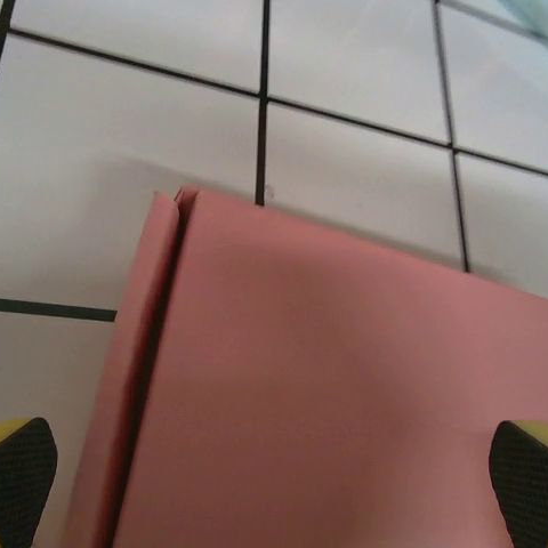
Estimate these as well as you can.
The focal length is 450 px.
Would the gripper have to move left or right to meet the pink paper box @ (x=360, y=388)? right
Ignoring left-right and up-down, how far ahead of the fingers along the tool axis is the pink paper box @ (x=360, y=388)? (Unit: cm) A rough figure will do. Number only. 3
